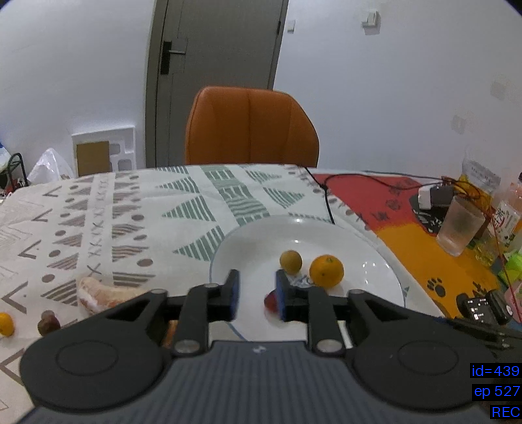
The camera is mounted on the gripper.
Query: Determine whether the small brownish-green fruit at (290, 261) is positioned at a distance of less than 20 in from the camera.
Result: yes
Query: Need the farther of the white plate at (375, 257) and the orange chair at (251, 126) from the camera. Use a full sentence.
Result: Of the white plate at (375, 257) and the orange chair at (251, 126), the one farther from the camera is the orange chair.
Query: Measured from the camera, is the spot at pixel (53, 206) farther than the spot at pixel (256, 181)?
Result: no
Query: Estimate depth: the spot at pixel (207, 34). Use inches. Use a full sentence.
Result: In this image, the depth of the spot at pixel (207, 34) is roughly 47.6 in.
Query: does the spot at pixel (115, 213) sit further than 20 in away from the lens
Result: no
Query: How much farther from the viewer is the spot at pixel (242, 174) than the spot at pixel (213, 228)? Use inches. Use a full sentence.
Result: Behind the spot at pixel (213, 228), at a greater camera distance, sits the spot at pixel (242, 174), by 6.4 in.
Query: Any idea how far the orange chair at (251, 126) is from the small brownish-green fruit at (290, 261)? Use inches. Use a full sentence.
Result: The Euclidean distance from the orange chair at (251, 126) to the small brownish-green fruit at (290, 261) measures 24.2 in.
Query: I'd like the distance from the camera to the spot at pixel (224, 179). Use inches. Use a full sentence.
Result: From the viewpoint of this photo, the spot at pixel (224, 179) is 18.0 in away.
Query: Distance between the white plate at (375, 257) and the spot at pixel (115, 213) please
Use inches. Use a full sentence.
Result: The segment joining the white plate at (375, 257) and the spot at pixel (115, 213) has a length of 14.3 in.
